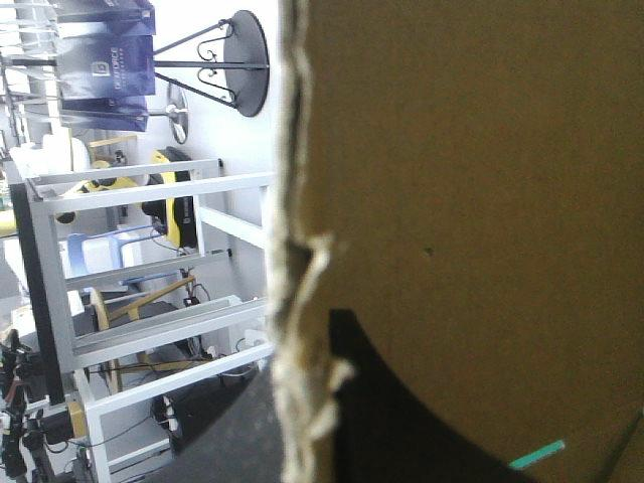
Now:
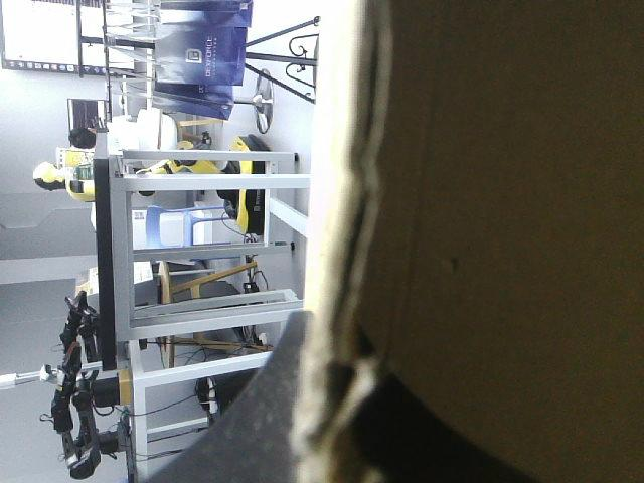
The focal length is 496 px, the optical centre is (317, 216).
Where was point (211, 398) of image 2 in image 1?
[170, 416]
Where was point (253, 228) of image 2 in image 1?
[185, 242]
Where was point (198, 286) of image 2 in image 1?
[136, 309]
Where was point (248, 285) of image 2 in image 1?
[188, 300]
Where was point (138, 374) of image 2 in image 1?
[89, 403]
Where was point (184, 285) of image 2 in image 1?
[121, 310]
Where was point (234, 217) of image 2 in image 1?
[165, 232]
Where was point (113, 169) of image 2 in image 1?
[30, 194]
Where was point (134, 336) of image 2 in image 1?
[79, 365]
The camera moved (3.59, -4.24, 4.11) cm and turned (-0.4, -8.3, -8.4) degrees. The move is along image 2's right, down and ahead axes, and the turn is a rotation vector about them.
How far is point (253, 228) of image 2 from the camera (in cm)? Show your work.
In image 1: (185, 242)
Lens distortion: small
Without the rotation = (185, 242) rotated by (0.4, 8.3, 8.4) degrees = (257, 224)
Shift in x = 257 − 253 = 4 px, too small to triangulate
Depth by eye ≈ 324.6 cm
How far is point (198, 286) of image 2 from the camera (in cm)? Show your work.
In image 1: (136, 309)
Lens distortion: small
Without the rotation = (136, 309) rotated by (0.4, 8.3, 8.4) degrees = (203, 280)
Shift in y = 280 − 286 = -6 px, too small to triangulate
Depth by eye ≈ 357.6 cm
